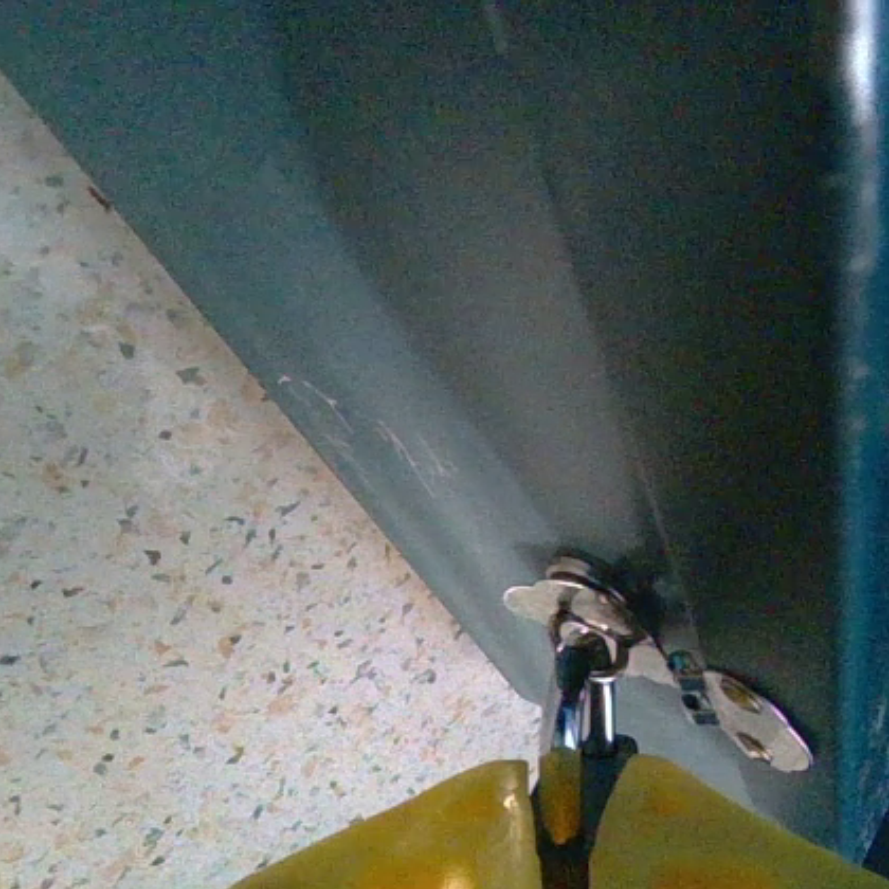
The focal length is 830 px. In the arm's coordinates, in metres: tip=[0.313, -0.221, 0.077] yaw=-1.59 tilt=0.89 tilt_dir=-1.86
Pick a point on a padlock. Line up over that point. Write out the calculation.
Padlock: pixel (587, 710)
Going straight down, the gripper lands at: (241, 555)
Gap right in the picture ≈ 0.008 m
Gap up in the picture ≈ 0.008 m, ignoring height (the point only appears below the landing spot because of the viewpoint)
Picture right, in the arm's axes = (cos(yaw), sin(yaw)) = (cos(-1.59), sin(-1.59)) = (-0.019, -1.000)
Picture up, in the arm's axes = (-sin(yaw), cos(yaw)) = (1.000, -0.019)
Move = gap right * picture right + gap up * picture up = 0.008 * (-0.019, -1.000) + 0.008 * (1.000, -0.019) = (0.008, -0.008) m
Target = tip + move = (0.313, -0.221) + (0.008, -0.008) = (0.321, -0.229) m
Length of the move = sqrt(0.008^2 + (-0.008)^2) = 0.011 m
Already lined up (within 0.02 m)? 0.011 < 0.02, so yes
